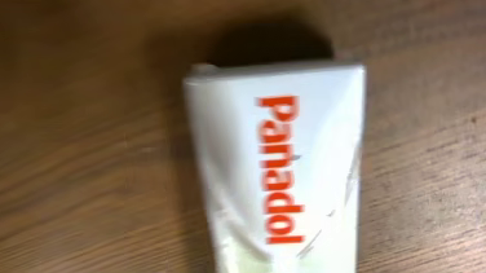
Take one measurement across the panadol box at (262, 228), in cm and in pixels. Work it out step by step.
Real size ≈ 4.8 cm
Opposite edges: (211, 231), (355, 225)
Size in pixels = √((355 - 211)² + (231 - 225)²) = 144 px
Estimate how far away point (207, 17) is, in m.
0.144
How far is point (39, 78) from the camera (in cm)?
15.7
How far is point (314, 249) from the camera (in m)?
0.139
